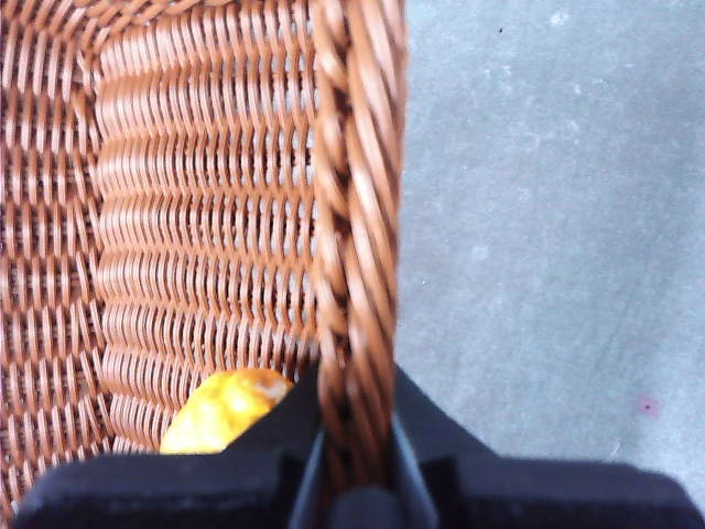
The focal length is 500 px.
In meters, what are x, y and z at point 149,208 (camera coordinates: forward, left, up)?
(0.203, 0.086, 0.022)

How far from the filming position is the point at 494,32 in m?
0.376

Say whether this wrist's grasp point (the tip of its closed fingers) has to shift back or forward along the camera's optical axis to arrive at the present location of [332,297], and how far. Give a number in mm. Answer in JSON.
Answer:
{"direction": "back", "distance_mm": 45}

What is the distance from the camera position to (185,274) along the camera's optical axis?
19.3 centimetres

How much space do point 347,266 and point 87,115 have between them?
0.621 feet

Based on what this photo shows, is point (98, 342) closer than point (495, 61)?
Yes

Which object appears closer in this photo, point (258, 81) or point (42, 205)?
point (258, 81)

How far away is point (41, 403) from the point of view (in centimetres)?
21.4

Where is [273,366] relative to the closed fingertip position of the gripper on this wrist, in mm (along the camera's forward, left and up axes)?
(38, 30, -10)

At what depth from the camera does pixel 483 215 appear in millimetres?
331

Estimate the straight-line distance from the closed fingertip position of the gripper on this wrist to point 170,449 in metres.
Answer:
0.062

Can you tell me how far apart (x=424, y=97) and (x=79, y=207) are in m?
0.255

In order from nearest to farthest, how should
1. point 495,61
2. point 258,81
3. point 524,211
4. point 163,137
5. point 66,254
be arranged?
1. point 258,81
2. point 163,137
3. point 66,254
4. point 524,211
5. point 495,61

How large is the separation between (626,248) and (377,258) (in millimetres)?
258

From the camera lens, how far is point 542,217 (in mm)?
316

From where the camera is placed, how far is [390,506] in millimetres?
75

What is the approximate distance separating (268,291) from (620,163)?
0.813 ft

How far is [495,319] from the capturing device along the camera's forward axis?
1.006ft

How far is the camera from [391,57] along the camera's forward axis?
0.082 meters

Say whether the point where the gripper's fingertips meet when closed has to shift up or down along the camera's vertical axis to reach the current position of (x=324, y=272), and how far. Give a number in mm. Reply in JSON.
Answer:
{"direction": "up", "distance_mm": 24}

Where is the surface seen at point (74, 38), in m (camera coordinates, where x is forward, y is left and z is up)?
(0.216, 0.124, 0.098)

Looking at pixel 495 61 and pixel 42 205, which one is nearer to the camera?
pixel 42 205

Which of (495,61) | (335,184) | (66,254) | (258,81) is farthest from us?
(495,61)

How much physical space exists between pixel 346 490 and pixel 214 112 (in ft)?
0.477

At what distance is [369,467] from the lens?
91 mm

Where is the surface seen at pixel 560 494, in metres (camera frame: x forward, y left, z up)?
(0.054, -0.022, -0.025)

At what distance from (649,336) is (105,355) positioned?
277mm
